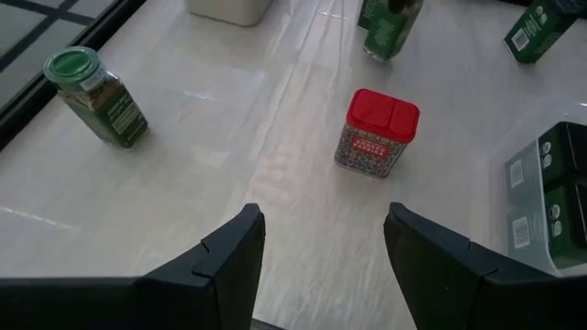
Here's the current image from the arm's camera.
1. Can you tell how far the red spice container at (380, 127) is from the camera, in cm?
The camera is 27.6cm from the red spice container at (380, 127).
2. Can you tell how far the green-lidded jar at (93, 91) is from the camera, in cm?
The camera is 27.8cm from the green-lidded jar at (93, 91).
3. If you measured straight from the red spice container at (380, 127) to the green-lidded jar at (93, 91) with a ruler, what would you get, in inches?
Looks like 10.7in.
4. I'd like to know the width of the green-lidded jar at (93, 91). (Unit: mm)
About 57mm.
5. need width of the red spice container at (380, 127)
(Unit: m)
My estimate is 0.061m.
